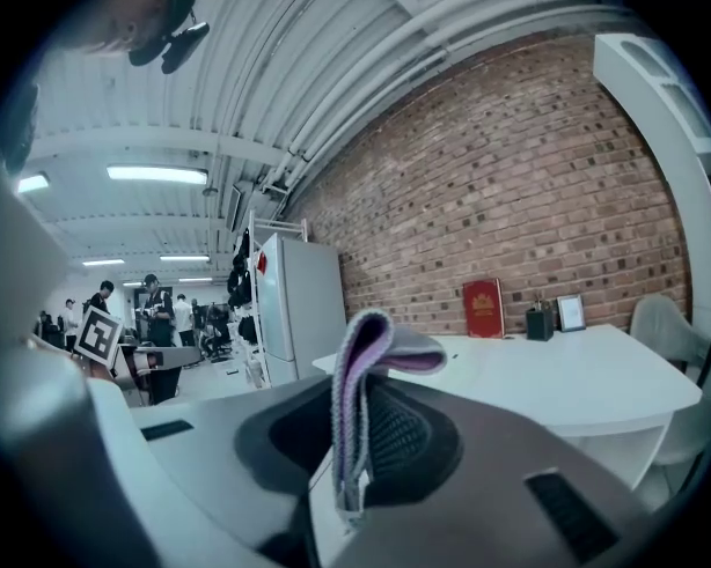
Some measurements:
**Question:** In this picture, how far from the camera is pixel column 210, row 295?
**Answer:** 144.7 in

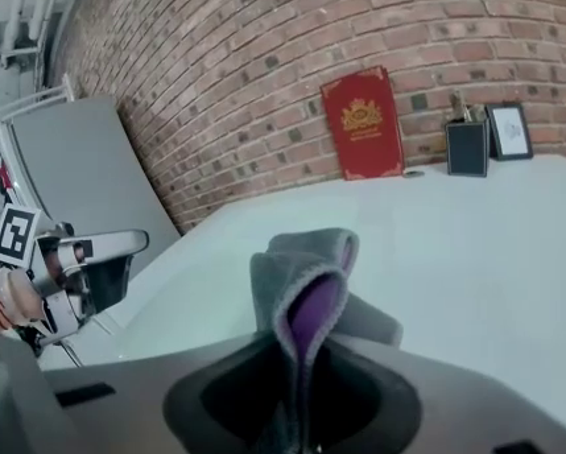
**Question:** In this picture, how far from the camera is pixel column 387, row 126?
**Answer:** 16.4 in

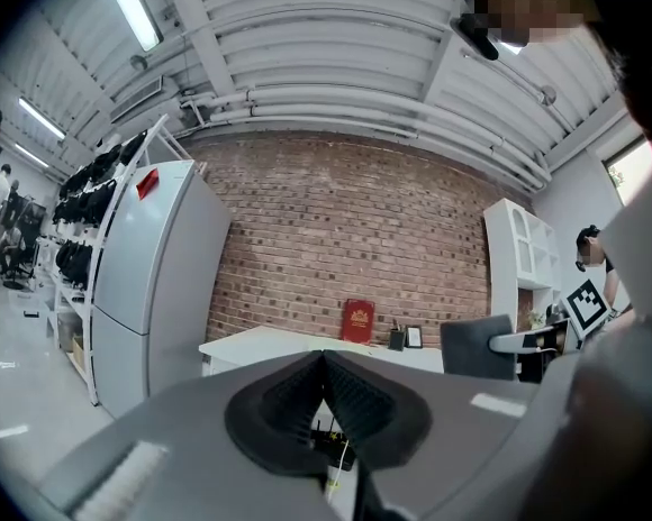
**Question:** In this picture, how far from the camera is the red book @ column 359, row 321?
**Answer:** 39.6 in

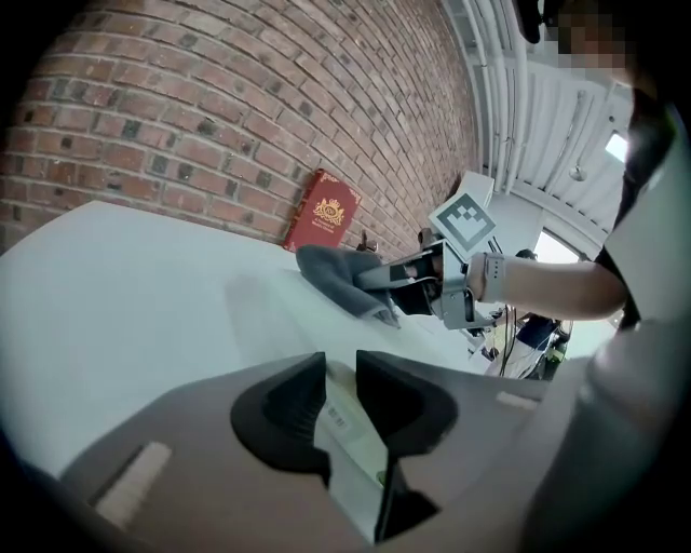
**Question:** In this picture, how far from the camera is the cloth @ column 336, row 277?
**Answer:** 9.0 in

